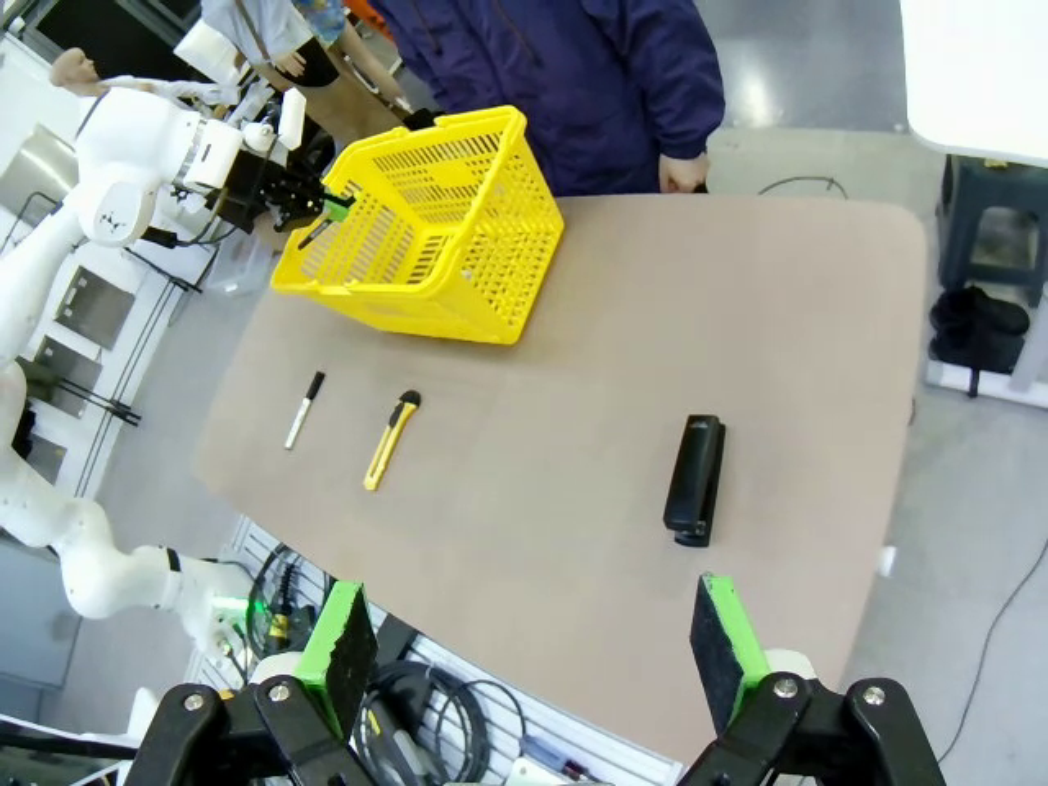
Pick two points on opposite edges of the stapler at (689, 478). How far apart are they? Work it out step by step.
Physical span ~ 4.2 cm
Endpoints: (672, 476), (718, 483)
Apparent span = sqrt((718 - 672)**2 + (483 - 476)**2) = 47 px
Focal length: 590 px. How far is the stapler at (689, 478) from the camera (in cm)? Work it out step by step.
Depth = focal length * physical span / apparent span = 590 * 4.2 / 47 = 52.7 cm
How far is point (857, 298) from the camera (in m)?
0.523
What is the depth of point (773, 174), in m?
1.697
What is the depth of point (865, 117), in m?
1.589
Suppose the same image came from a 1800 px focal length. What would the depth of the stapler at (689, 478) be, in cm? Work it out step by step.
Depth = focal length * physical span / apparent span = 1800 * 4.2 / 47 = 160.9 cm
